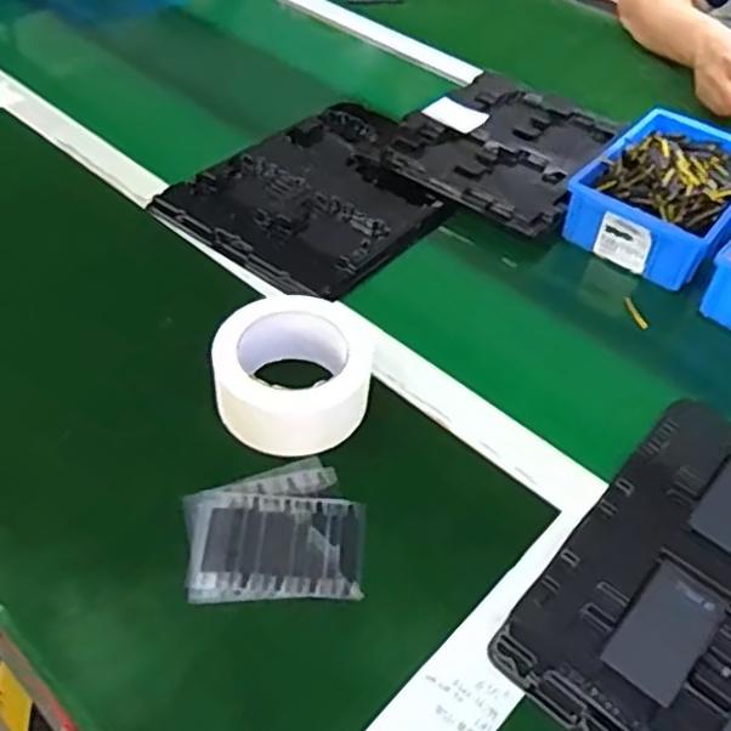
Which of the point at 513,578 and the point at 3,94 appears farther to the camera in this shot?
the point at 3,94

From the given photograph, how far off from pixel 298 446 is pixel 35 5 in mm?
995

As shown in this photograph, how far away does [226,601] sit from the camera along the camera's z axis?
0.463 metres

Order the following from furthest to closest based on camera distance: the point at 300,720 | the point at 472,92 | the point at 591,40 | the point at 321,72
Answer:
the point at 321,72 > the point at 591,40 > the point at 472,92 > the point at 300,720

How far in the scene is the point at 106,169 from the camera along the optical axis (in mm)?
768

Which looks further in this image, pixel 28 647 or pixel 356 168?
pixel 356 168

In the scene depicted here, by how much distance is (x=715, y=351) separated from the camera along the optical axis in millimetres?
711

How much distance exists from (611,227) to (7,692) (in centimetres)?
109.1

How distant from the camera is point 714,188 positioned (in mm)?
710

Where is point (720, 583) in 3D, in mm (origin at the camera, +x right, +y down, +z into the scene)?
(228, 140, 484)

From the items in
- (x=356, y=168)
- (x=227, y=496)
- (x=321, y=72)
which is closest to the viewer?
(x=227, y=496)

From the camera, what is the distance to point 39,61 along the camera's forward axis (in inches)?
49.83

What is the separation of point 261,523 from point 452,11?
2.906ft

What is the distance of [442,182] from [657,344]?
0.868 ft

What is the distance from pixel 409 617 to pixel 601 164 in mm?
481

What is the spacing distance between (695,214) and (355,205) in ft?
1.029

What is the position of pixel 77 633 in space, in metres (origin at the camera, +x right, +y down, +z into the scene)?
(-0.172, 0.159, 0.449)

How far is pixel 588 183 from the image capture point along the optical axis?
712mm

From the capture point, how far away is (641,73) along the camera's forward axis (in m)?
1.023

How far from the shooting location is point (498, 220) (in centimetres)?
73.3

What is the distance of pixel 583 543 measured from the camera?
1.634 feet

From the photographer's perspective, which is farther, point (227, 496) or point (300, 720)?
point (227, 496)

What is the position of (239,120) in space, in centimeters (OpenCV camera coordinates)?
(-25.6, -49.8, 153.5)
